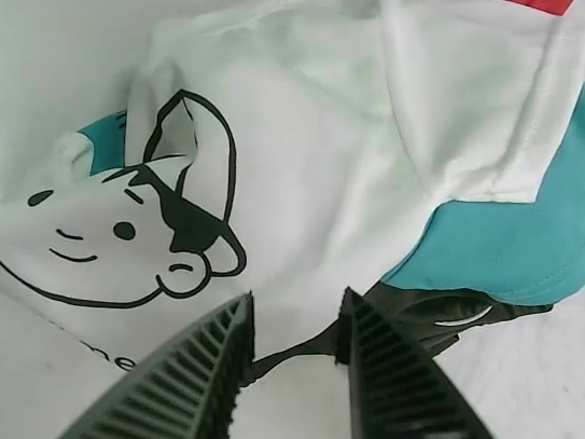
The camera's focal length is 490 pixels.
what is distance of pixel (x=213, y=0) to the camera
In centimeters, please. Approx. 30.0 cm.
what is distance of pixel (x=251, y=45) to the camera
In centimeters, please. Approx. 22.1 cm.
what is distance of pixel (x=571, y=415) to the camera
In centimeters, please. Approx. 26.0 cm.
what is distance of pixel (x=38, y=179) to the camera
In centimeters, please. Approx. 26.3 cm.
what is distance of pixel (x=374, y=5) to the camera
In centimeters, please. Approx. 23.2 cm.
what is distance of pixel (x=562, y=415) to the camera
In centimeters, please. Approx. 26.1 cm.
